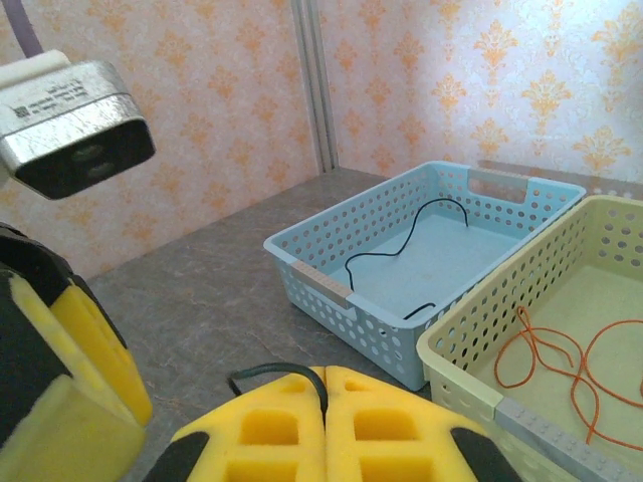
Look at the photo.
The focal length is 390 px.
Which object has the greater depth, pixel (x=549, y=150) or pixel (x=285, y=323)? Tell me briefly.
Of pixel (x=549, y=150) and pixel (x=285, y=323), the one sitting further away is pixel (x=549, y=150).

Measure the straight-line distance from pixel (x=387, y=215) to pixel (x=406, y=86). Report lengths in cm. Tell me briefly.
The distance from pixel (x=387, y=215) to pixel (x=406, y=86) is 25.1 centimeters.

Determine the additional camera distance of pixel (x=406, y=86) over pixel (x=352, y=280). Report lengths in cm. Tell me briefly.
The front-to-back separation from pixel (x=352, y=280) back to pixel (x=406, y=86) is 17.8 centimeters.

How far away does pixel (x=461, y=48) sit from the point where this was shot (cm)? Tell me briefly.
Along the camera's viewing axis, pixel (x=461, y=48) is 54.8 centimeters out.

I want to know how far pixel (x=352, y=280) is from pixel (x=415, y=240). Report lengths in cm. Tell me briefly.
The actual distance between pixel (x=352, y=280) and pixel (x=415, y=240) is close to 12.0 centimeters.

